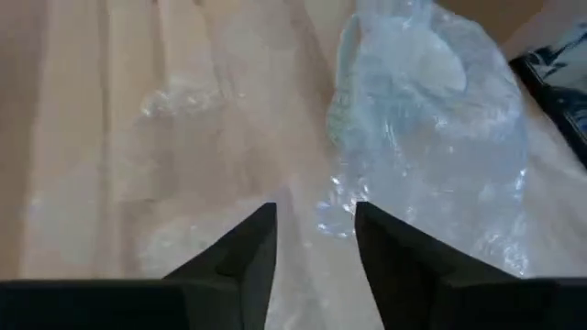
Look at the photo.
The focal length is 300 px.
- Tell me the distance from the camera to the surface at [242, 46].
- 0.308 meters
- Need depth of the surface at [542, 268] from the camera.
- 0.315 meters
- The surface at [537, 84] — depth?
- 0.482 meters
- Find the depth of the surface at [288, 55].
- 0.328 meters
- What's the z-distance of the surface at [163, 293] from the camera?
- 0.033 meters
